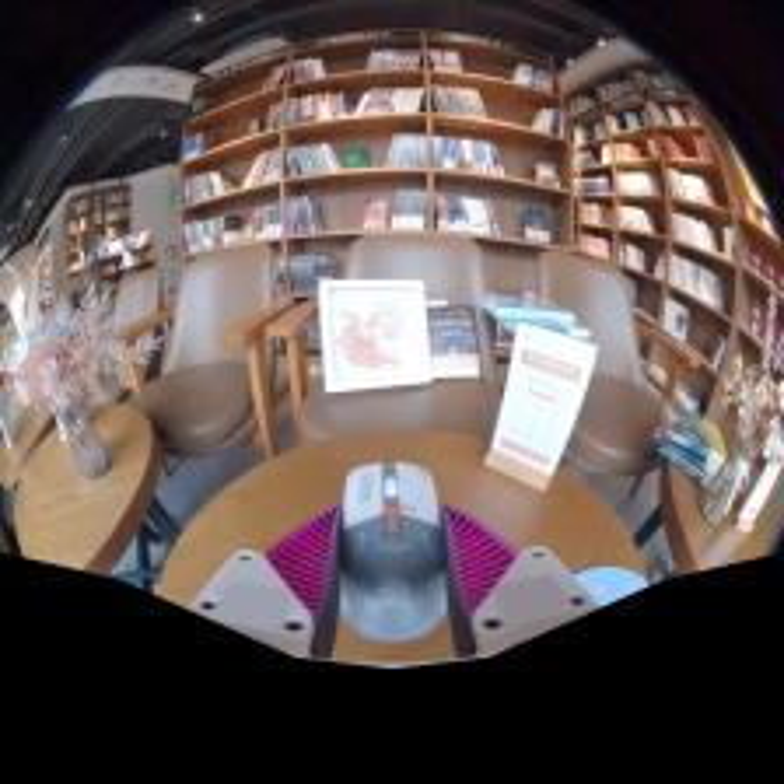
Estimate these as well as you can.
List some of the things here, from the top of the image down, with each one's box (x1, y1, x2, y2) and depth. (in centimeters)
1. book: [343, 147, 368, 168]; 148.7 cm
2. book: [364, 200, 388, 228]; 170.8 cm
3. book: [525, 206, 553, 242]; 153.4 cm
4. brown leather chair: [270, 234, 500, 444]; 89.3 cm
5. brown leather chair: [122, 245, 294, 458]; 79.2 cm
6. brown leather chair: [539, 252, 700, 494]; 64.4 cm
7. white framed picture: [318, 280, 434, 392]; 80.0 cm
8. book: [427, 304, 480, 378]; 86.3 cm
9. white desk sign: [486, 322, 598, 490]; 33.9 cm
10. round wooden side table: [158, 430, 648, 662]; 34.8 cm

